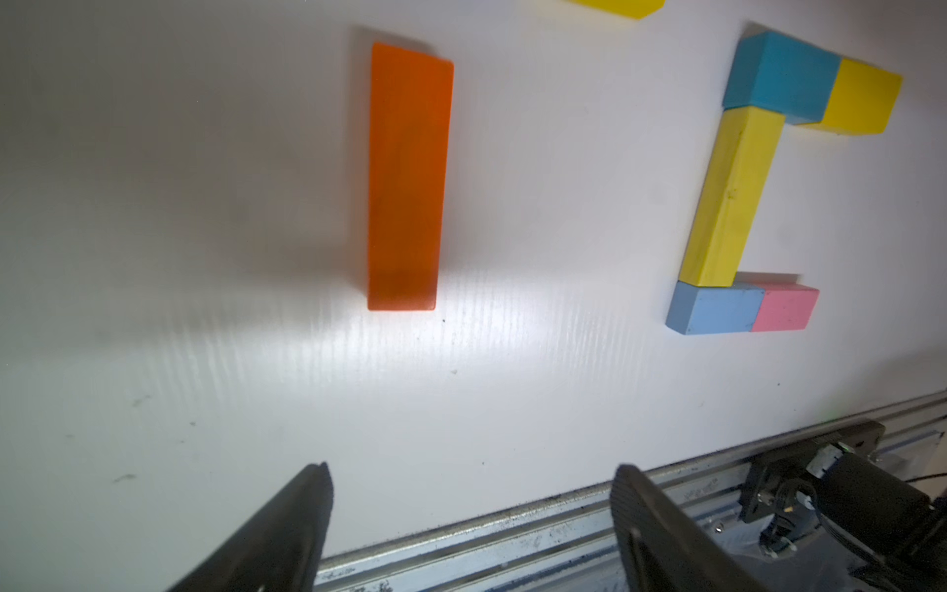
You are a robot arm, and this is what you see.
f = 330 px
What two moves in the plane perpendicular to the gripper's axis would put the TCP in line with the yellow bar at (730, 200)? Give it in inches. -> 5.5 in to the right, then 2.0 in up.
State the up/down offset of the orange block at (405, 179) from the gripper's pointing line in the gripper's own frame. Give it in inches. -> 2.7 in up.
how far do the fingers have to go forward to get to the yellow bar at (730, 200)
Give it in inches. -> 4.6 in.
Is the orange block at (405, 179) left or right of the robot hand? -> Left.
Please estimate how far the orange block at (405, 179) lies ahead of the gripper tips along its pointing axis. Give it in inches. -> 2.7 in.
